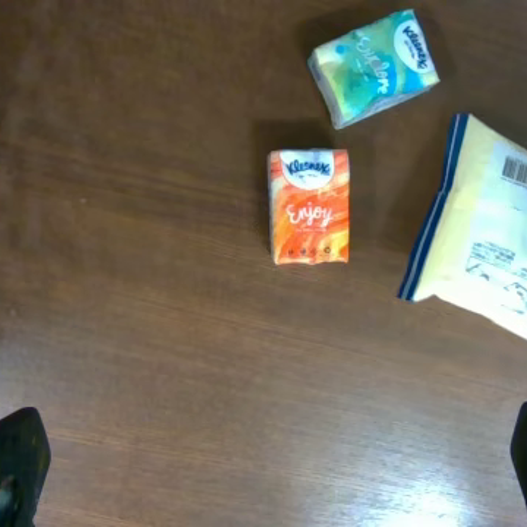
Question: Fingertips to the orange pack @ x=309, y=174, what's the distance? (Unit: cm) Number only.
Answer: 23.2

